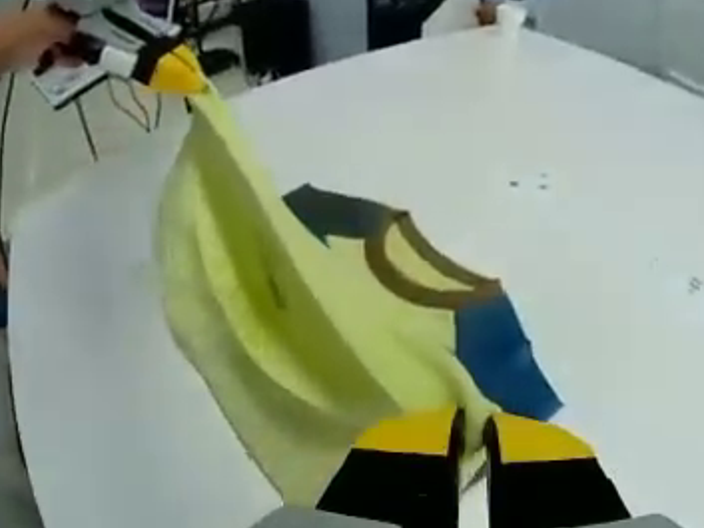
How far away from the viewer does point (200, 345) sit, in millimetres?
Somewhere near 310 millimetres.
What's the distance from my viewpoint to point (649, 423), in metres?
It's 0.235 metres away.
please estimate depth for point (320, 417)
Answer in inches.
Close to 8.2 inches.
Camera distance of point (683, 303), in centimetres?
Depth: 29.7 centimetres.
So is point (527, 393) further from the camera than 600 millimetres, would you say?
No.
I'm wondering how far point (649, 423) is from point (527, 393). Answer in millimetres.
Estimated: 97 millimetres.
